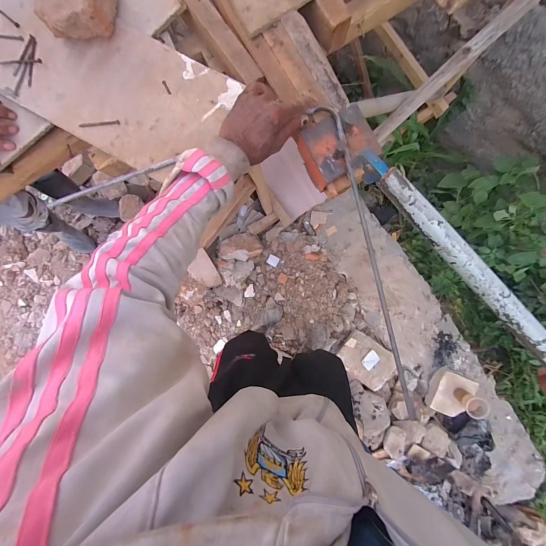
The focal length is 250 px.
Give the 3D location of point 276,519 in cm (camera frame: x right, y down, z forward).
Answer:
(0.2, 12.4, 12.8)

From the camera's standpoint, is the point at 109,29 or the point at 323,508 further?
the point at 109,29

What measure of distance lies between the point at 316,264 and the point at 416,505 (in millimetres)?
1191

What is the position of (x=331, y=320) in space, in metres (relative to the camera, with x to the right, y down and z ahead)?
(0.314, 0.258, 1.373)

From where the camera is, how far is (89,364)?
189mm

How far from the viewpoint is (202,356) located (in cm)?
138.4

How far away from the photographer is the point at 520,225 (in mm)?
1229

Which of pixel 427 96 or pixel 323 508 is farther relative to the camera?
pixel 427 96

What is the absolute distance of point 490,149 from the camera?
131.3cm

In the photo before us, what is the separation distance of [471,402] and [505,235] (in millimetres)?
834

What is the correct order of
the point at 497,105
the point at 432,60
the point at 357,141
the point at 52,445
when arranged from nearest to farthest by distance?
the point at 52,445 < the point at 357,141 < the point at 497,105 < the point at 432,60

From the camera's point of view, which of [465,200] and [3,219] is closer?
[3,219]

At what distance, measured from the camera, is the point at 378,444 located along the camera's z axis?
1275 mm

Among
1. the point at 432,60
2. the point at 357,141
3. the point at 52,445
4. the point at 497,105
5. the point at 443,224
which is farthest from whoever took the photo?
the point at 432,60

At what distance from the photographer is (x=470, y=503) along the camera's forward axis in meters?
1.255

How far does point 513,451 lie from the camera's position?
1.347 m

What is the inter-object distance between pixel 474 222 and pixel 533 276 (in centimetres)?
54.7

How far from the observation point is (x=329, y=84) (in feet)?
1.308

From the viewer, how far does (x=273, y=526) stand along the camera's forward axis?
125mm

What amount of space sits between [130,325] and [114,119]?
38.9cm

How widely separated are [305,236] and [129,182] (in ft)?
3.185

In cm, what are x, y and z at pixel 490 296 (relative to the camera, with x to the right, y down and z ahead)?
(27.2, 2.9, 31.7)

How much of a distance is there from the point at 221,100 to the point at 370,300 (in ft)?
3.981
